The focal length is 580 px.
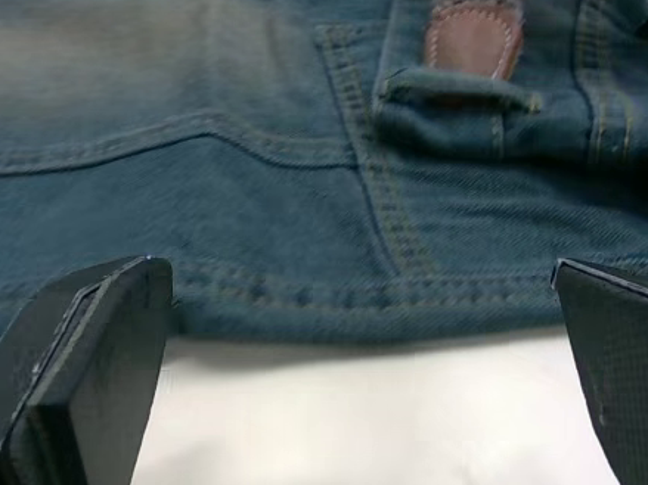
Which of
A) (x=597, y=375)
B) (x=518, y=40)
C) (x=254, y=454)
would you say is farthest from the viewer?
(x=518, y=40)

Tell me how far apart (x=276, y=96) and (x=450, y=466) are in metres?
0.139

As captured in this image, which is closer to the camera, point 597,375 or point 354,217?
point 597,375

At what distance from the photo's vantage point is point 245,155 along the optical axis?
0.619ft

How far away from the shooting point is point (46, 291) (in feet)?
0.243

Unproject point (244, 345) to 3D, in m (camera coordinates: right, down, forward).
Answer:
(-0.021, 0.027, 0.152)

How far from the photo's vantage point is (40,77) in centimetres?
21.1

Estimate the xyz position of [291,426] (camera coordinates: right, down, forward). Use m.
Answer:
(-0.008, 0.046, 0.142)

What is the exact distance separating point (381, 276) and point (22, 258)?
0.099 m

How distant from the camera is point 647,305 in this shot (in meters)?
0.073

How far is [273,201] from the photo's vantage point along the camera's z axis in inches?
7.04

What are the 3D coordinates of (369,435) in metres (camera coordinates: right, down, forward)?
(0.011, 0.048, 0.143)

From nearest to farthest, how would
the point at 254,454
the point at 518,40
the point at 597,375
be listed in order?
1. the point at 597,375
2. the point at 254,454
3. the point at 518,40

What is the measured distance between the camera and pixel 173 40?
226 mm

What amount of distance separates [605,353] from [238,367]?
92 millimetres

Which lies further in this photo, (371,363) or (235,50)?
(235,50)

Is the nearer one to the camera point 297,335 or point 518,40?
point 297,335

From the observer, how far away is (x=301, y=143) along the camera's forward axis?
19.7cm

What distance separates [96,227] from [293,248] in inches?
2.23

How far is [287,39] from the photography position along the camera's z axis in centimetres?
23.3

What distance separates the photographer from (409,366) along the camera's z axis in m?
0.153

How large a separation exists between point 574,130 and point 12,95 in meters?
0.191
